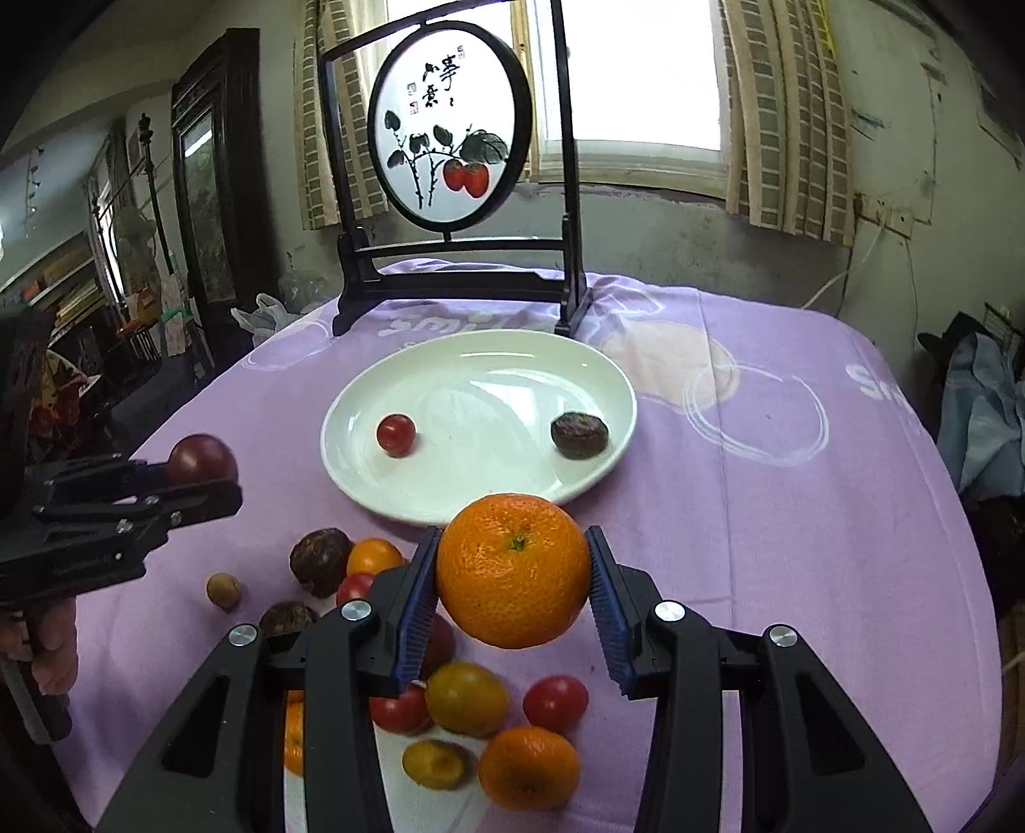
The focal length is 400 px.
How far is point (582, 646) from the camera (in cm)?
18.9
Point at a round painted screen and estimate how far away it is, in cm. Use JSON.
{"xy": [448, 122], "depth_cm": 35.7}
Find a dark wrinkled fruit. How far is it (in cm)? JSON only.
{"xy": [580, 436], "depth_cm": 27.5}
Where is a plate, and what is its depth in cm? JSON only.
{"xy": [359, 410], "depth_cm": 34.4}
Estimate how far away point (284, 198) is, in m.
1.166
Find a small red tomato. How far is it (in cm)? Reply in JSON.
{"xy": [396, 434], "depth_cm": 29.5}
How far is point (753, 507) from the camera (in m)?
0.239
